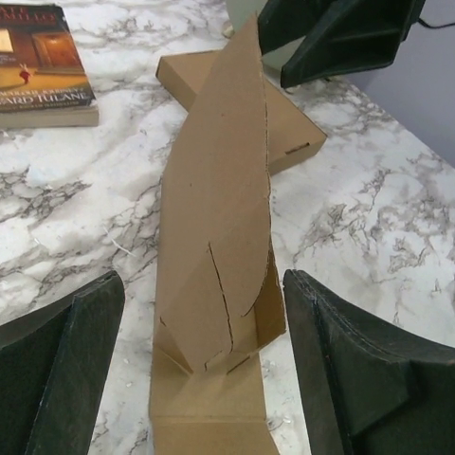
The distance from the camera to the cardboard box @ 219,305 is 183 millimeters.
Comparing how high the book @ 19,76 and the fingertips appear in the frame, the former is higher.
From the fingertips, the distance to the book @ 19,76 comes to 360 millimeters.
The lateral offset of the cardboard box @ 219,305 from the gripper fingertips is 6 millimeters right.
